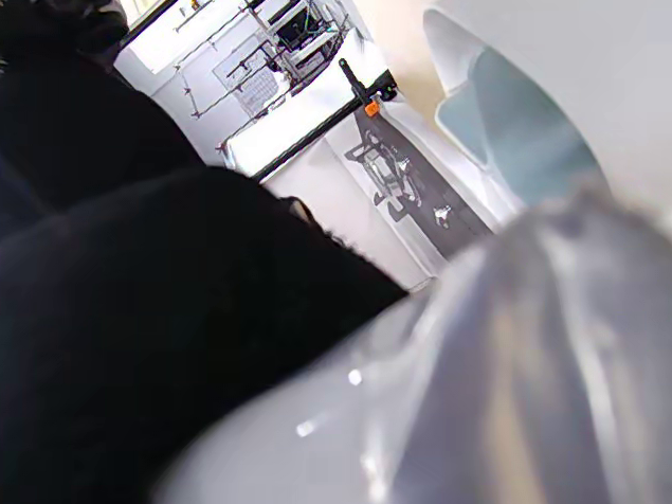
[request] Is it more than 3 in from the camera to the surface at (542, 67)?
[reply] yes
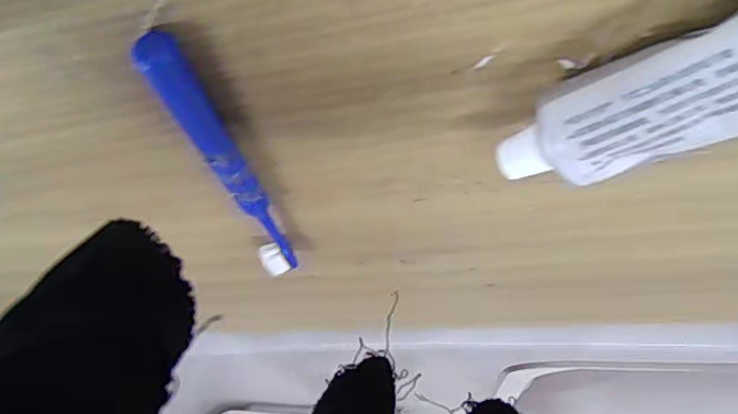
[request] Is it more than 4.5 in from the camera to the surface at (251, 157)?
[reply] yes
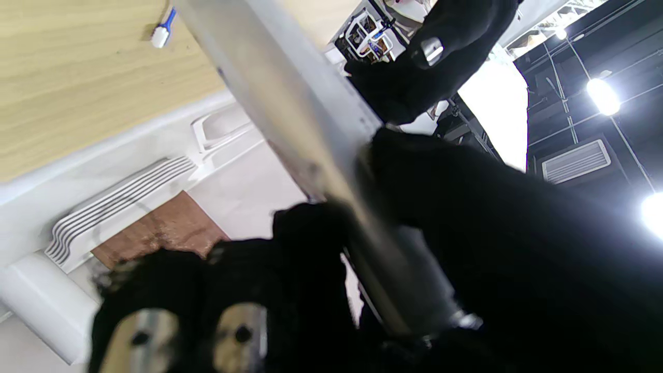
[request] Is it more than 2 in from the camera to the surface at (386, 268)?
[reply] yes
